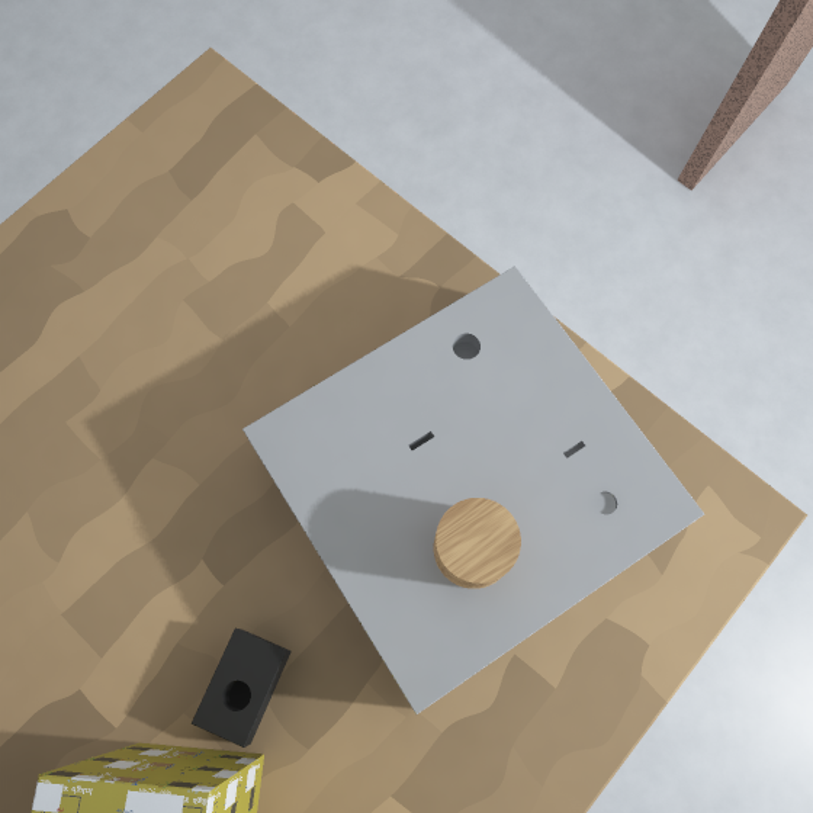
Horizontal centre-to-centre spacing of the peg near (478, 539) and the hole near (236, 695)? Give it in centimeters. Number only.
17
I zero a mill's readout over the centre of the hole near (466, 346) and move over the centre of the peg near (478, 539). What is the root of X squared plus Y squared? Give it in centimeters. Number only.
14
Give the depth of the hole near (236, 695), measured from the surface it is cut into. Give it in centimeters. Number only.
2
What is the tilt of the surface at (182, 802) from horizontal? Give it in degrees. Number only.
0
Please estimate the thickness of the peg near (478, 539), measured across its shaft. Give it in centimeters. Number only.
5
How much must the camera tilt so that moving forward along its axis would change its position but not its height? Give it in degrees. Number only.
72
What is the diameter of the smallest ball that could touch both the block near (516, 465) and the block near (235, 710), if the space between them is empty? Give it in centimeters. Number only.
5
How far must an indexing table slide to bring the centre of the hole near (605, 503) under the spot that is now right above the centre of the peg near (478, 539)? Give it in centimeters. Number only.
9
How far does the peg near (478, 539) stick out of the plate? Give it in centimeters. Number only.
4
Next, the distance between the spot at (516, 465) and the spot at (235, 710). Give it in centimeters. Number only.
24
